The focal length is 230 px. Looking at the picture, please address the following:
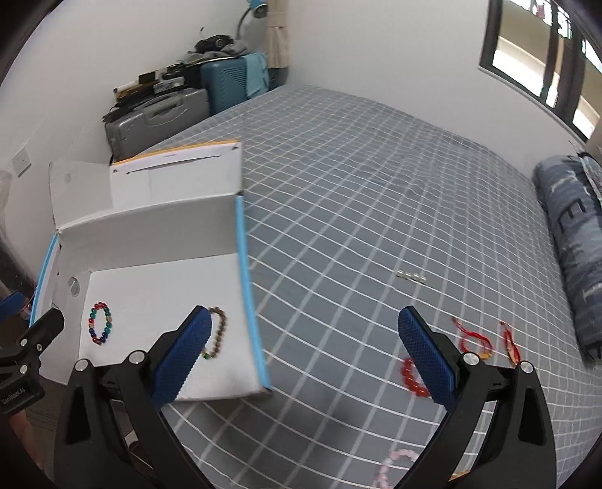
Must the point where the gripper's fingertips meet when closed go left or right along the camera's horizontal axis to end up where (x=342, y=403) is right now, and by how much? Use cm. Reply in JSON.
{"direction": "right", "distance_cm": 4.3}

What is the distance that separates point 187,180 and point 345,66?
98.6 cm

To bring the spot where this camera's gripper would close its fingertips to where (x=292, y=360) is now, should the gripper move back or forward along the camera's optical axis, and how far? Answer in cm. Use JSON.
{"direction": "forward", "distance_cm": 14.1}

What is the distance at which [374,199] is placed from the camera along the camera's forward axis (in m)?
0.525

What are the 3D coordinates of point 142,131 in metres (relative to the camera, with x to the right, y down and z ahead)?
(-0.613, -0.422, 0.622)

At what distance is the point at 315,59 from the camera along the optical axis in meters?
0.938

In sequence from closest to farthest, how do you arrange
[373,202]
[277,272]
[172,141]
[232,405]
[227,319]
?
[232,405] → [227,319] → [277,272] → [373,202] → [172,141]

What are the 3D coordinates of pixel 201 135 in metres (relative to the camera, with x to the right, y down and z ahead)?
(-0.372, -0.387, 0.692)

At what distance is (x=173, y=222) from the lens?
0.936 ft

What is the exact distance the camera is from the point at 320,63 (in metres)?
0.942

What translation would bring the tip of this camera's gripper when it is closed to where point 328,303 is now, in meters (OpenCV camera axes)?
(0.030, 0.049, 0.200)

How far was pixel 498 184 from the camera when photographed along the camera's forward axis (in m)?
0.657

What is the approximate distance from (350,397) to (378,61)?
4.047ft

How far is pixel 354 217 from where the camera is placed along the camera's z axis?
18.55 inches

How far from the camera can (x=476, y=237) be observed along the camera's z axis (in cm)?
48.4

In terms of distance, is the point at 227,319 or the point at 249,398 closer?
the point at 249,398

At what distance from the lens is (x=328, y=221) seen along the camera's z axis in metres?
0.451

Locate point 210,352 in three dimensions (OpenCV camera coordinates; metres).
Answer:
(-0.126, 0.141, 0.262)

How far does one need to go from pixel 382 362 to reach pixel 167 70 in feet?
4.237

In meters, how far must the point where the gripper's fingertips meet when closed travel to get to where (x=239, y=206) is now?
0.184

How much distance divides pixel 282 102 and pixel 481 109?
93.2 cm

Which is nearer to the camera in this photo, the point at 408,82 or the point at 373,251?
the point at 373,251

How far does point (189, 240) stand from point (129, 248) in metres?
0.111

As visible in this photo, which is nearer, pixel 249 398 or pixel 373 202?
pixel 249 398

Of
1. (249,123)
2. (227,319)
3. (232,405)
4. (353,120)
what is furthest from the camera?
(353,120)

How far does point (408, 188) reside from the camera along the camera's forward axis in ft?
1.907

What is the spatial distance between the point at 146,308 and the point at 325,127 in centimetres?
80.0
